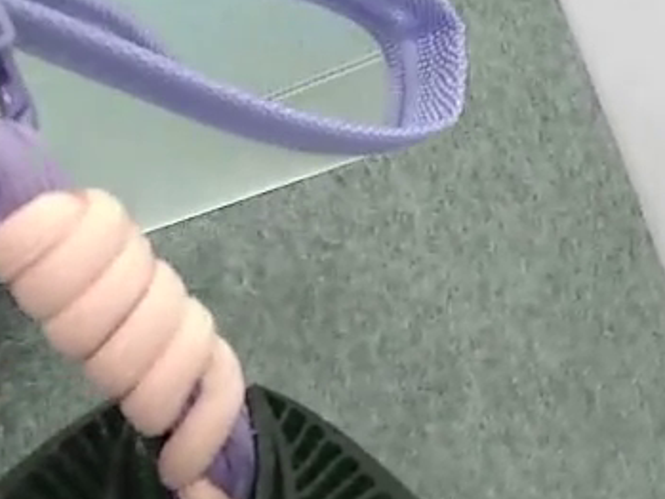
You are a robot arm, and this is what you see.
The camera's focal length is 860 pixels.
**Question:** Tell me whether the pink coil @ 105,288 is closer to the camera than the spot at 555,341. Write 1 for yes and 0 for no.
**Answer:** 1

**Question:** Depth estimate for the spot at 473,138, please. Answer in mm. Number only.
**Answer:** 465

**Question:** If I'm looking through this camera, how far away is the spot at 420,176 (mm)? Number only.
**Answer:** 440

